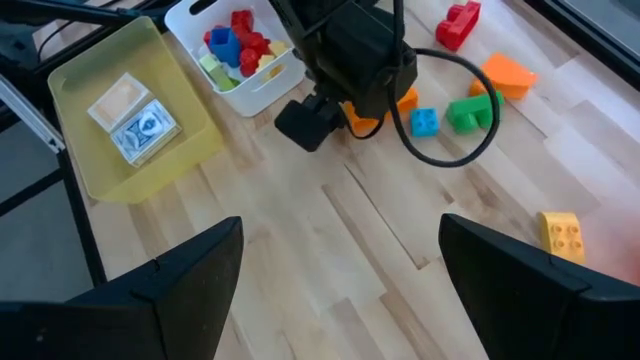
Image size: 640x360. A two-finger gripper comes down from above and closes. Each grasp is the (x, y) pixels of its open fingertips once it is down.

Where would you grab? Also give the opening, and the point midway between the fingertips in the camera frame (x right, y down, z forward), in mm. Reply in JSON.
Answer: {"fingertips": [[420, 149], [430, 104]], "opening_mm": 69, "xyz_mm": [144, -68, 435]}

